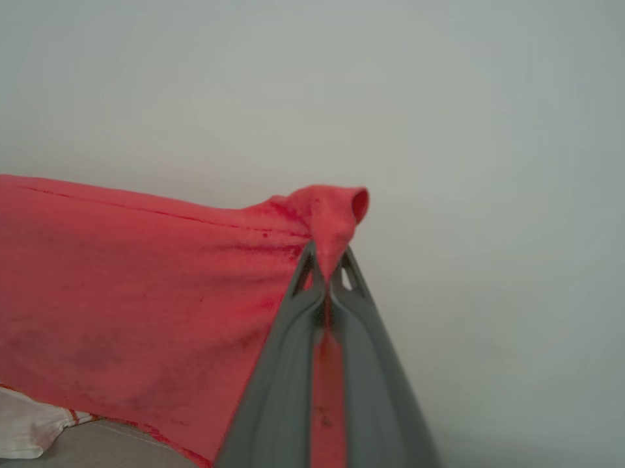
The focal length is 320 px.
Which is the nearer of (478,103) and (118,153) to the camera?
(478,103)

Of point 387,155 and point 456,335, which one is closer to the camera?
point 387,155

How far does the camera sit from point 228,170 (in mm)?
283

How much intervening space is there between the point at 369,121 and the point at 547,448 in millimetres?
464

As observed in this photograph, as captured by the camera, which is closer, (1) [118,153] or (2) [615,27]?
(2) [615,27]

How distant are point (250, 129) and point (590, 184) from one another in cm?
27.2

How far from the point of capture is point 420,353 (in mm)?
343

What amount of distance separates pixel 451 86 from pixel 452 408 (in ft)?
1.181

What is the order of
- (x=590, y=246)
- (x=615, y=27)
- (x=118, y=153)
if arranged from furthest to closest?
(x=118, y=153)
(x=590, y=246)
(x=615, y=27)

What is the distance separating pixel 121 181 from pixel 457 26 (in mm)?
313

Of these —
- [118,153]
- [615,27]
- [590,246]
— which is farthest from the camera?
[118,153]

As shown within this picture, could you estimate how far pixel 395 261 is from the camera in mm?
295

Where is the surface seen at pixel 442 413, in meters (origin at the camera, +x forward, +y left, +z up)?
(0.383, -0.159, -0.221)

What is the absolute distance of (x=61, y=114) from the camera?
0.287 metres

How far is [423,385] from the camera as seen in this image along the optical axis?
366 millimetres

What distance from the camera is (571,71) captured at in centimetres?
20.2

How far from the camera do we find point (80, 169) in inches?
12.26

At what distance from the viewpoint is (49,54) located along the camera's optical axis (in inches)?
10.38

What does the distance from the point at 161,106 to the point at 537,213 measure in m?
0.323

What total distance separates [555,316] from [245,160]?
1.057ft

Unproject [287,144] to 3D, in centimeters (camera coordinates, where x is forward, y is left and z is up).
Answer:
(26.3, 2.1, 7.4)

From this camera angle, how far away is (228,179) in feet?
0.943

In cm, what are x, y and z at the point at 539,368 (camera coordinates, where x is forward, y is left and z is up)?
(32.3, -24.0, -14.2)
